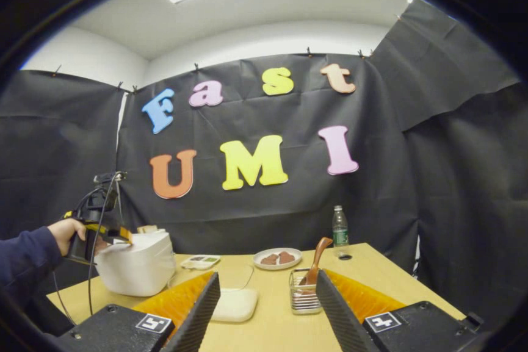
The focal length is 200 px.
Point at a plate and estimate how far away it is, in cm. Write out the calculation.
Location: (292, 252)
Edges: (253, 258), (301, 258)
Size in pixels = 301 - 253 = 48 px
True size ≈ 19.4 cm
Depth = focal length × true size / size in pixels = 200 × 19.4 / 48 = 80.8 cm
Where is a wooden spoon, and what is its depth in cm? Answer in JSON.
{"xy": [311, 279], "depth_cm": 40.5}
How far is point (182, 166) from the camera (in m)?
1.039
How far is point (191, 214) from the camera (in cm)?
103.2
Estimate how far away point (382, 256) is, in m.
0.591
